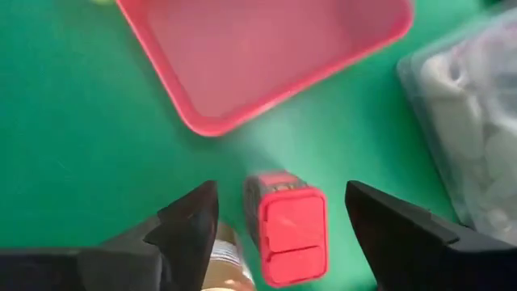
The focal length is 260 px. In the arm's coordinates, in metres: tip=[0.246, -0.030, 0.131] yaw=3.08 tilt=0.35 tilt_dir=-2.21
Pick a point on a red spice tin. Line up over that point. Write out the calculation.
Red spice tin: at (292, 238)
Where the gripper would land: (246, 158)
Gap right in the image ≈ 0.013 m
Gap up in the image ≈ -0.035 m
Image right, in the arm's axes = (cos(yaw), sin(yaw)) = (cos(3.08), sin(3.08)) = (-0.998, 0.062)
Image up, in the arm's axes = (-sin(yaw), cos(yaw)) = (-0.062, -0.998)
Move = gap right × image right + gap up × image up = 0.013 × (-0.998, 0.062) + (-0.035) × (-0.062, -0.998) = (-0.011, 0.036) m
New position = tip + move = (0.246, -0.030) + (-0.011, 0.036) = (0.235, 0.006) m
Distance to move = √((-0.011)² + 0.036²) = 0.038 m
Lined up to begin with (within 0.02 m)? 0.038 ≥ 0.02, so no
